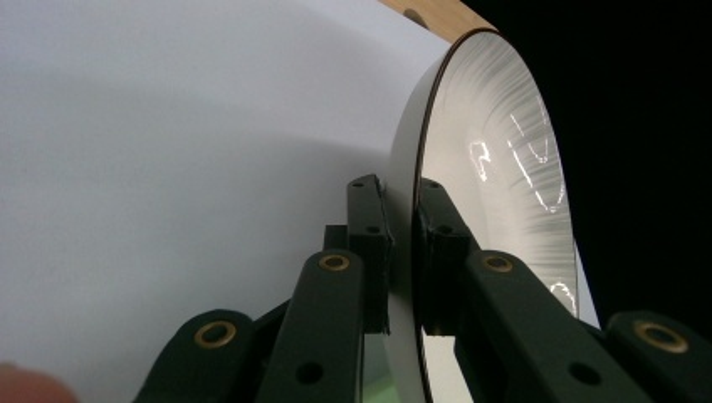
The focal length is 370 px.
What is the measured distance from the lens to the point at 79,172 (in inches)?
4.41

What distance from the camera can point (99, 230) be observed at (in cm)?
11.3

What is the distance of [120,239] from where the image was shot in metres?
0.116

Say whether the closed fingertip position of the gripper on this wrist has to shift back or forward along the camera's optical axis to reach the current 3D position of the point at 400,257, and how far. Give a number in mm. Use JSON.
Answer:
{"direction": "back", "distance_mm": 23}

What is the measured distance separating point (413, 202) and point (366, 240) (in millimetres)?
18

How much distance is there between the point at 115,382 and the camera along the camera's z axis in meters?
0.107

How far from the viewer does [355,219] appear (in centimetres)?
8.9

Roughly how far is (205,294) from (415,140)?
9.2 cm

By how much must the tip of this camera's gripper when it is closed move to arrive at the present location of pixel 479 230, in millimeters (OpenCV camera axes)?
(53, 7, 73)

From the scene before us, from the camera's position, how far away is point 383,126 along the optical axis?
0.228 m

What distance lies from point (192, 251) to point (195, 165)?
0.107ft

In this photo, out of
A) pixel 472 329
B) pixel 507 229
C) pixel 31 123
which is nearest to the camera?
pixel 472 329

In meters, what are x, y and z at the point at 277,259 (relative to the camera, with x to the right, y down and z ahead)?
(-0.033, 0.024, 0.155)

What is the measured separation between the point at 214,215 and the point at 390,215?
75mm

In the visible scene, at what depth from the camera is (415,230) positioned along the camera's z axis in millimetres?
89

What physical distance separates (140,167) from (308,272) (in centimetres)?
8.8

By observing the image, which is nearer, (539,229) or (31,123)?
(31,123)

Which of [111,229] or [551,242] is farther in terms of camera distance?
[551,242]

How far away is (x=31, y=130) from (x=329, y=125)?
0.402ft

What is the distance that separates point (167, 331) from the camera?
0.392 ft

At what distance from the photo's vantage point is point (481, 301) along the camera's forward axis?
6.8 cm

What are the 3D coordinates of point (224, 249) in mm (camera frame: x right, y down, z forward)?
(-51, 18, 140)

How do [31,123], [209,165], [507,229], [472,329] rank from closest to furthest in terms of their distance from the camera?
[472,329] → [31,123] → [209,165] → [507,229]

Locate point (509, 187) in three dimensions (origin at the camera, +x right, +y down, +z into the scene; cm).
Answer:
(8.6, -0.8, 20.4)

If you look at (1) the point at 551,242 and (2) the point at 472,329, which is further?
(1) the point at 551,242

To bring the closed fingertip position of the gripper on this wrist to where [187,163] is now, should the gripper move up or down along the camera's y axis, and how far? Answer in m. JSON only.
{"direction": "up", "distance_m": 0.022}

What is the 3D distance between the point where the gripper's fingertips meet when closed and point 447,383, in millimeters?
67
